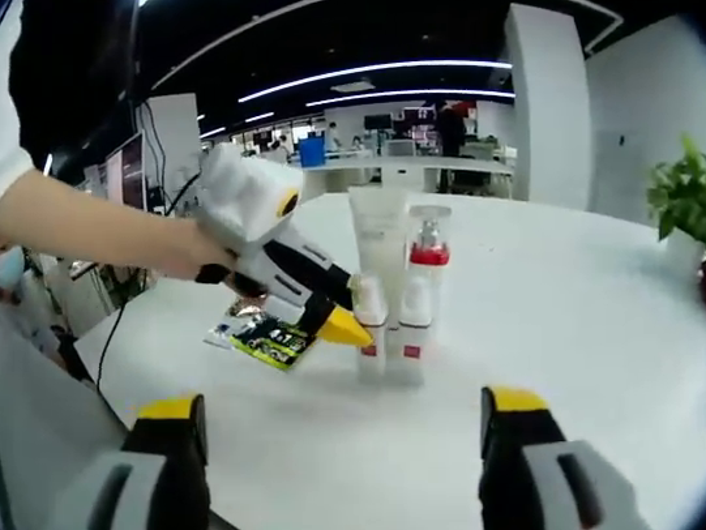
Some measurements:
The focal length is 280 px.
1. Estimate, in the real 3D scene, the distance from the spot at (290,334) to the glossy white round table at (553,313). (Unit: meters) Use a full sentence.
The distance from the spot at (290,334) to the glossy white round table at (553,313) is 0.387 m.
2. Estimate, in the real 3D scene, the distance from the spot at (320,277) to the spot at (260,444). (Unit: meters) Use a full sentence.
The distance from the spot at (320,277) to the spot at (260,444) is 0.173 m.
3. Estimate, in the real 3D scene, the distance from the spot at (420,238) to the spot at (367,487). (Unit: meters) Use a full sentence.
The distance from the spot at (420,238) to the spot at (367,487) is 0.225 m.
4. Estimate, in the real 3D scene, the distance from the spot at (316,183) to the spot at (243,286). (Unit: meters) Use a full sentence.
The distance from the spot at (316,183) to the spot at (243,286) is 2.771 m.
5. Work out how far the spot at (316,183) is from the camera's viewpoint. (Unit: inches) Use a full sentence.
The spot at (316,183) appears at a camera distance of 110.8 in.
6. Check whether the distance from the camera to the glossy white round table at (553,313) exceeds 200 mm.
Yes.
